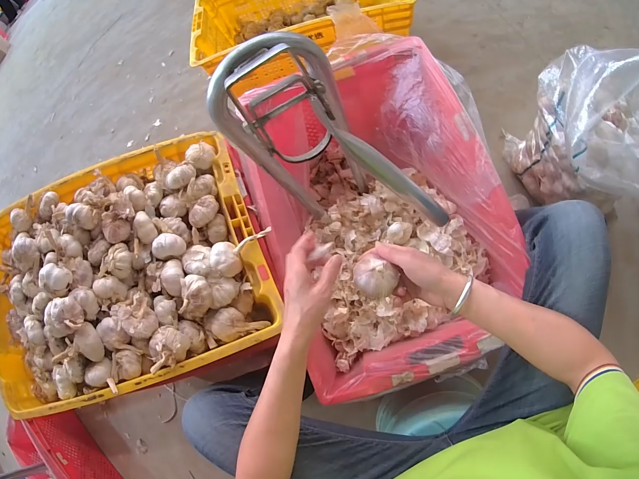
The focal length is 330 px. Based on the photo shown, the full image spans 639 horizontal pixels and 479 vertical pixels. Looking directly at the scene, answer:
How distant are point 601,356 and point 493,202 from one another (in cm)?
31.6

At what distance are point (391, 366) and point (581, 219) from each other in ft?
1.18

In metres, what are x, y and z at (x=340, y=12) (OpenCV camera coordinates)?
(0.037, -0.462, 0.542)

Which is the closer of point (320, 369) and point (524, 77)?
point (320, 369)

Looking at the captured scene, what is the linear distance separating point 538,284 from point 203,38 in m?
0.95

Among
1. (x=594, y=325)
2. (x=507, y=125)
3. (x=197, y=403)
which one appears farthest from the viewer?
(x=507, y=125)

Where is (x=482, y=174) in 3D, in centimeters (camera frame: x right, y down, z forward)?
(28.0, -11.2, 50.1)

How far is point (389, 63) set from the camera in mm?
597

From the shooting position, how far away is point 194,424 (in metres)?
0.37

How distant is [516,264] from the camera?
48.4 centimetres

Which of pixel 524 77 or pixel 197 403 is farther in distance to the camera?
pixel 524 77

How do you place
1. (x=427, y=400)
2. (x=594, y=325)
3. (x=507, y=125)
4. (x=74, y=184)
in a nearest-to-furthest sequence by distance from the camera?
(x=594, y=325) → (x=74, y=184) → (x=427, y=400) → (x=507, y=125)

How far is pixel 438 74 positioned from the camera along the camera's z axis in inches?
21.44

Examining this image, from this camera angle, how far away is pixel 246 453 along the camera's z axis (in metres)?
0.32

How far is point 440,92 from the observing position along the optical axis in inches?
21.21

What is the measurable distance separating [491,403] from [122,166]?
745 mm

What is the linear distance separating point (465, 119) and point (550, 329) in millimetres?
397

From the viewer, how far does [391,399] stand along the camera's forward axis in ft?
2.29

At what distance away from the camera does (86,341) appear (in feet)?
1.24

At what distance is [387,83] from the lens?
60.5 cm

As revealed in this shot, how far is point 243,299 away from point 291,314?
17.7 cm

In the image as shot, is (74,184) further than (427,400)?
No

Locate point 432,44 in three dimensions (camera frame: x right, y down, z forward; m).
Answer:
(0.367, -0.649, 0.887)
